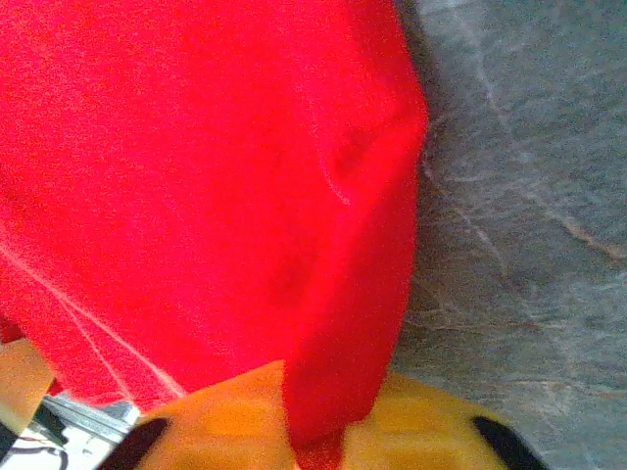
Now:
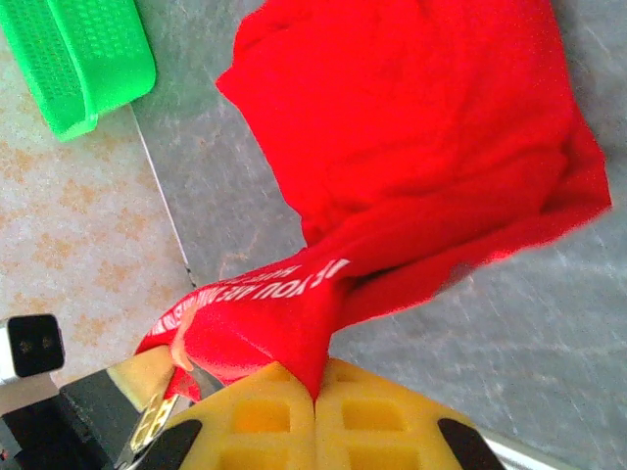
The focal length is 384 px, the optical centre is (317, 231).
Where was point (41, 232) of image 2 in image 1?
out of view
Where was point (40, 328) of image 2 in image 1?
out of view
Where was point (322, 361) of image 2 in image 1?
on the gripper
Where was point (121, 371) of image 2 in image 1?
moved
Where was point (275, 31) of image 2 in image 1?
out of view
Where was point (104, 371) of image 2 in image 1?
moved
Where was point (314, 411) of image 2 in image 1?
on the gripper
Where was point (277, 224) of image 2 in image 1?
out of view
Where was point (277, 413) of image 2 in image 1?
on the gripper
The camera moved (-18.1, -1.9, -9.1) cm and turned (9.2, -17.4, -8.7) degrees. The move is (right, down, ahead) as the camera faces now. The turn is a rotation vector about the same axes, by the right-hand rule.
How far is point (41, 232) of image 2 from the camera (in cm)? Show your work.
In image 1: out of view, so can't triangulate
Estimated depth ≈ 57.6 cm
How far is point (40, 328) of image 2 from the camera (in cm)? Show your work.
In image 1: out of view, so can't triangulate
Estimated depth ≈ 27.2 cm
